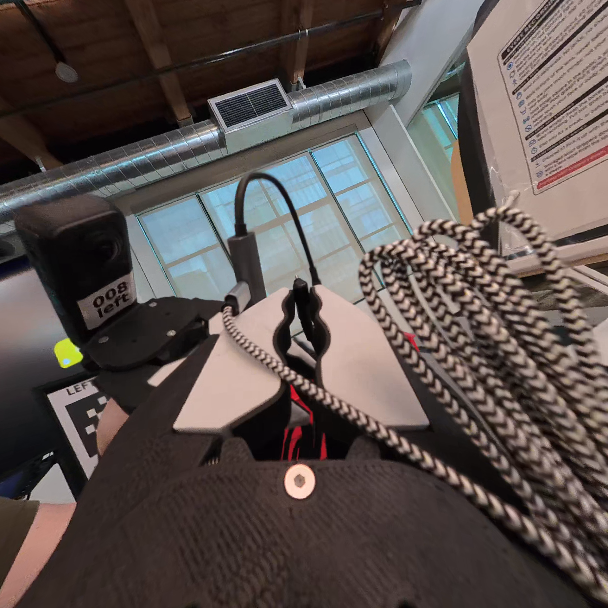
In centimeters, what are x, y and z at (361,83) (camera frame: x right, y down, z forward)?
(58.8, -226.7, 262.2)

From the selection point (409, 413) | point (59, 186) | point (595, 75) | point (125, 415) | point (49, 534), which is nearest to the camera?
point (409, 413)

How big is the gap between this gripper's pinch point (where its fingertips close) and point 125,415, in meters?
0.157

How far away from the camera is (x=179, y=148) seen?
89.81 inches

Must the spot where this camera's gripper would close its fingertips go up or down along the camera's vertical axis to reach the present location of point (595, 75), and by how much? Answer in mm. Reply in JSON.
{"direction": "up", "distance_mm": 198}

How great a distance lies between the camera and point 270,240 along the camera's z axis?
313.5cm

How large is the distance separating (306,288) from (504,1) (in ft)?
1.430

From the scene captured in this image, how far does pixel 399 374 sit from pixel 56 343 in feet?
5.733

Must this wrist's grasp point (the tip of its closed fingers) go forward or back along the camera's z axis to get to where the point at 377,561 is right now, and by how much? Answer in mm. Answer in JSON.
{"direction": "back", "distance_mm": 104}

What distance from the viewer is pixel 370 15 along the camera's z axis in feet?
7.286

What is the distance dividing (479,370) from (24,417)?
1869 millimetres

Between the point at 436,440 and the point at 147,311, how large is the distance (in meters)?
0.199

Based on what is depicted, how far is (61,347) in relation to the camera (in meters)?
1.274

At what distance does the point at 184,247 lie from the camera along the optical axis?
2.957 meters

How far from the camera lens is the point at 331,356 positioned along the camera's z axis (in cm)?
8.4

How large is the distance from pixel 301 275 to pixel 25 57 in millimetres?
2736

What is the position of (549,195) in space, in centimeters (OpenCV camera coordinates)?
(26.5, -11.7, 27.5)

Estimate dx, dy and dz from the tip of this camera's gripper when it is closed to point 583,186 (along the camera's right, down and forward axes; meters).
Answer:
(0.270, -0.106, 0.101)

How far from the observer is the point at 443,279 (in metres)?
0.057

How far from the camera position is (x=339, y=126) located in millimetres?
3351

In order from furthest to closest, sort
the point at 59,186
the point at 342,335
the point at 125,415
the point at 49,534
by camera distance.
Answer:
the point at 59,186, the point at 49,534, the point at 125,415, the point at 342,335

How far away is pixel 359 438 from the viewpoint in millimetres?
62

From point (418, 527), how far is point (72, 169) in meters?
3.038

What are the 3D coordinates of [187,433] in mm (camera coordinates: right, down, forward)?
(-29, 32, 63)

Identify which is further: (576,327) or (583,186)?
(583,186)

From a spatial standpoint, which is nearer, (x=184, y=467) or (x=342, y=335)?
(x=184, y=467)

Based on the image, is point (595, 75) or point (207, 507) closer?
point (207, 507)
